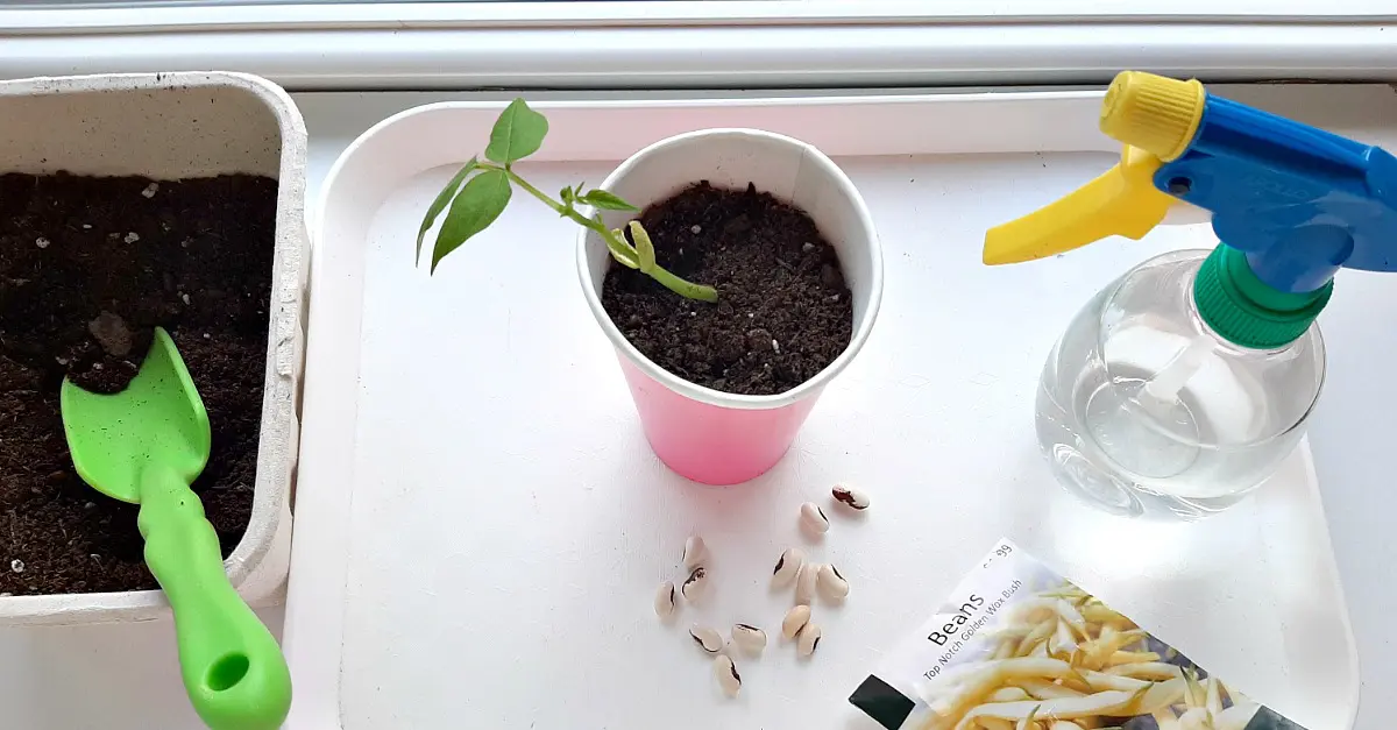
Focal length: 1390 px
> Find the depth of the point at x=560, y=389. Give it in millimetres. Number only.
462
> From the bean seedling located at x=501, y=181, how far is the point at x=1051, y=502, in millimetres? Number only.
212
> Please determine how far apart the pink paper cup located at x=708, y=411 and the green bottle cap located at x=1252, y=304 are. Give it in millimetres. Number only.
144
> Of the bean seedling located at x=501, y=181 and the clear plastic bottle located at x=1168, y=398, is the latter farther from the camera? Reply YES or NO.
YES
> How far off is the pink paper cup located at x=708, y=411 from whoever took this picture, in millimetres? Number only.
387
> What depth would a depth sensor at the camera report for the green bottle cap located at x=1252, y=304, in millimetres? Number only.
349
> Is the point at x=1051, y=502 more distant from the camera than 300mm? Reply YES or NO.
YES
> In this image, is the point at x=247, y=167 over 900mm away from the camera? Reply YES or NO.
NO
